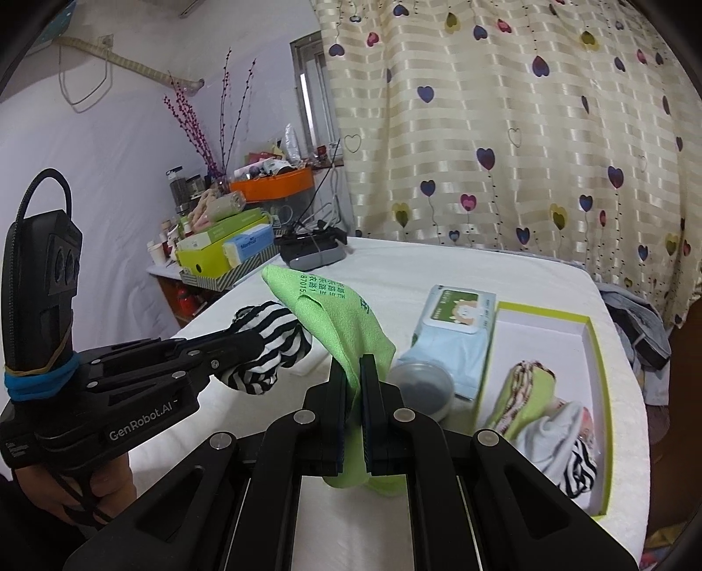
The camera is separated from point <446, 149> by 61.8 centimeters.
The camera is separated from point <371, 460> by 6.7 centimeters.
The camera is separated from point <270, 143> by 85.7 centimeters.
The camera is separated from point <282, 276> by 12.6 centimeters.
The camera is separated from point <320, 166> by 88.4 centimeters.
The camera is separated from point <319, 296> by 12.5 centimeters.
